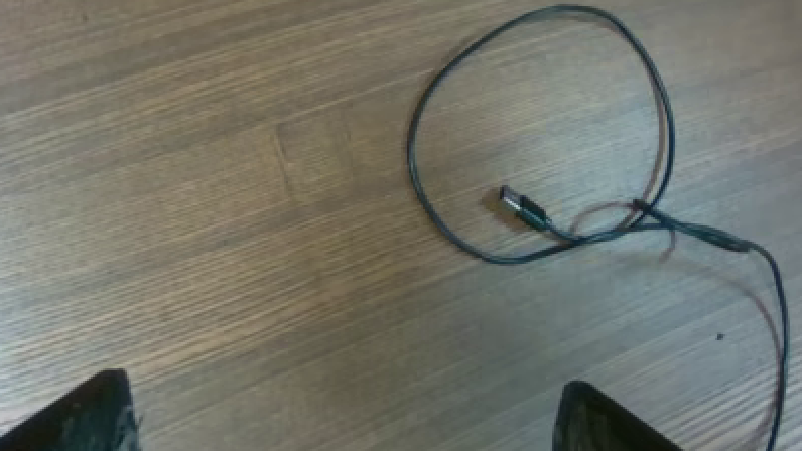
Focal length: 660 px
Query: For the small plug at (520, 204), what's the left/right correction for the gripper?
Result: Right by 0.094 metres
Query: What is the projected distance from the fingertips to the small plug at (520, 204) along the approach direction?
Result: 0.250 metres
